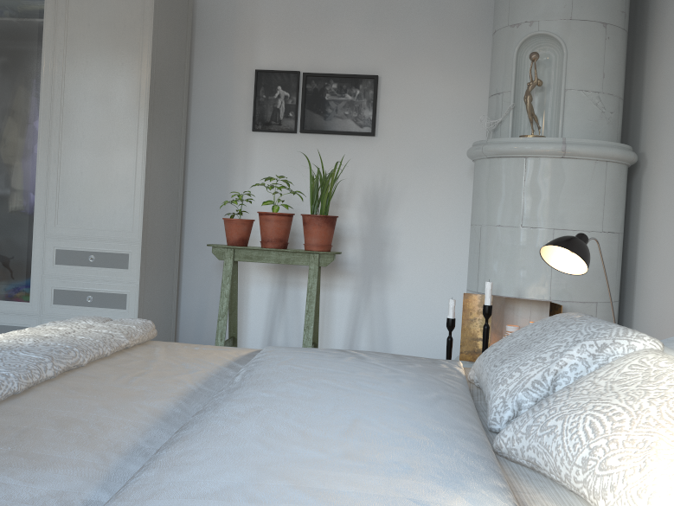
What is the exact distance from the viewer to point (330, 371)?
1.58 meters

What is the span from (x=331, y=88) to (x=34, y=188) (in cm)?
305

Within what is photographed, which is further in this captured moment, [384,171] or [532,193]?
[384,171]

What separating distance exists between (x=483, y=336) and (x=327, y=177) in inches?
42.6

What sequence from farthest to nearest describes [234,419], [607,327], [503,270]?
1. [503,270]
2. [607,327]
3. [234,419]

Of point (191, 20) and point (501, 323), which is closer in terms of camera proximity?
point (501, 323)

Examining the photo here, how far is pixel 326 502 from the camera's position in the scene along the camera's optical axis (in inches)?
37.9

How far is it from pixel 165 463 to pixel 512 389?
2.49 ft

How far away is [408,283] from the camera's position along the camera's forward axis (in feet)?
13.8

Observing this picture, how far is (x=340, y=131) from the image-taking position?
420 centimetres

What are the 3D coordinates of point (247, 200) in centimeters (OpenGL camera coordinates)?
(-45, 26, -381)

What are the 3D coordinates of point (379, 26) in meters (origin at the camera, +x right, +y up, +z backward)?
(0.23, 1.24, -4.18)

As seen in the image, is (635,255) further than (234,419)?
Yes

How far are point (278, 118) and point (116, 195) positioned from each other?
108 centimetres

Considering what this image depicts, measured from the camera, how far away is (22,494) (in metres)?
1.01

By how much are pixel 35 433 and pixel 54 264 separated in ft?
8.35

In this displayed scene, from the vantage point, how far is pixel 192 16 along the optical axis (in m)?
4.27

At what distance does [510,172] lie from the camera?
11.3ft

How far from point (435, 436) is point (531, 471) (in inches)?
7.8

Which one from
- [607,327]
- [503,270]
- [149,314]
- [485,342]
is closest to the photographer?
[607,327]

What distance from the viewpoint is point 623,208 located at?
11.6ft

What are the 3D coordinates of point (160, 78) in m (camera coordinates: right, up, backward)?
(-0.86, 0.85, -3.71)

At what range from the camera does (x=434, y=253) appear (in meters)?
4.20
